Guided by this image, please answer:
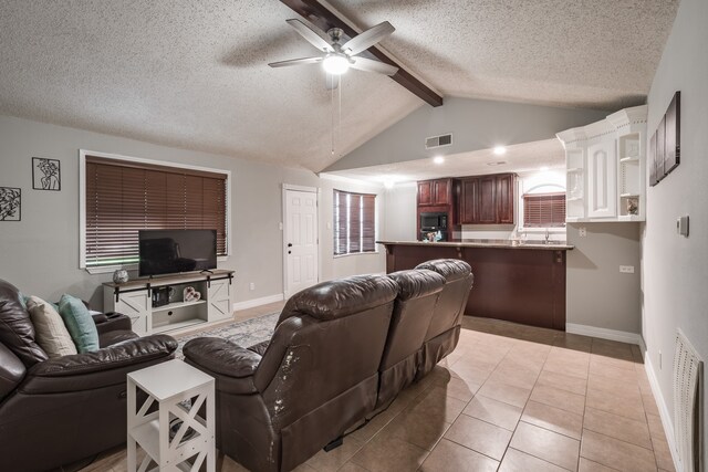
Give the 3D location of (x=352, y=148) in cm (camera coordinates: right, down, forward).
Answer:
(-3, -161, 630)

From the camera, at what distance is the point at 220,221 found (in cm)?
530

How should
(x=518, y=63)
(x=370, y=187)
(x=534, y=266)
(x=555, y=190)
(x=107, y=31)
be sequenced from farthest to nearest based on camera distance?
(x=370, y=187) > (x=555, y=190) > (x=534, y=266) > (x=518, y=63) > (x=107, y=31)

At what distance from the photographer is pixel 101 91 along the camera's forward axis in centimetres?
341

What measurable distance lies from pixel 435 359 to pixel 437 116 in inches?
148

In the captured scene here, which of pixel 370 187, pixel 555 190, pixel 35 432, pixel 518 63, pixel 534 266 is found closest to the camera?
pixel 35 432

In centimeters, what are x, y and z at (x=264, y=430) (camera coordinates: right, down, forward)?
(-42, 92, 161)

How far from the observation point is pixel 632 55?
2627 mm

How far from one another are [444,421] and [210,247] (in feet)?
12.6

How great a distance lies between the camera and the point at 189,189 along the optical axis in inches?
194

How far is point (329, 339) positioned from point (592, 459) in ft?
5.59

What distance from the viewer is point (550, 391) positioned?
276cm

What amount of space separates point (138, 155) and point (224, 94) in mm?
1467

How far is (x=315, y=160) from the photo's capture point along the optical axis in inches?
247

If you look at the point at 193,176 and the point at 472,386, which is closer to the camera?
the point at 472,386

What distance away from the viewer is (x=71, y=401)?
177 cm

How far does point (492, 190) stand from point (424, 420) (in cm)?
568

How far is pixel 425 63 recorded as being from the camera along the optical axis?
3.92 meters

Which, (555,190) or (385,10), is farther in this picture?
(555,190)

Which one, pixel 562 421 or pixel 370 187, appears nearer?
pixel 562 421

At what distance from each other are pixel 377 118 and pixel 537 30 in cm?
306

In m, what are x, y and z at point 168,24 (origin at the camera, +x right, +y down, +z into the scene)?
(-1.55, -1.76, 2.86)

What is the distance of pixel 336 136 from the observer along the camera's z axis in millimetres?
5691
